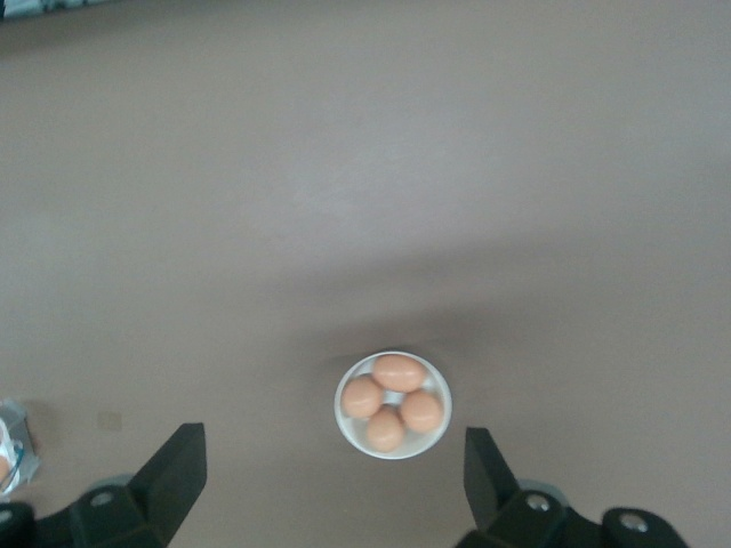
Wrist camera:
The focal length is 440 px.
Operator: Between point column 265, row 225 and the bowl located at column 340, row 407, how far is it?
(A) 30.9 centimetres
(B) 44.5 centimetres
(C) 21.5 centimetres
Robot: C
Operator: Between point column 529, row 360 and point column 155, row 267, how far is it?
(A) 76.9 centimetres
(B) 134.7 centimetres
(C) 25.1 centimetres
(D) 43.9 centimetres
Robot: D
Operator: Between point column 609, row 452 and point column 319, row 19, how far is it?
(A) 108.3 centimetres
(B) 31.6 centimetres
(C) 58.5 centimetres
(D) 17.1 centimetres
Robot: C
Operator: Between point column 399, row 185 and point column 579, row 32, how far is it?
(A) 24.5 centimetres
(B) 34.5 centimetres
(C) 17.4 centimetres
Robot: A
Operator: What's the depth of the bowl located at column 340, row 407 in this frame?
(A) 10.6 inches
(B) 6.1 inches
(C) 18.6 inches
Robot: C
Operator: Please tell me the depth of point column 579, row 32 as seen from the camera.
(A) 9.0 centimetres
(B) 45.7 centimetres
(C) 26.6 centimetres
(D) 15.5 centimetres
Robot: B
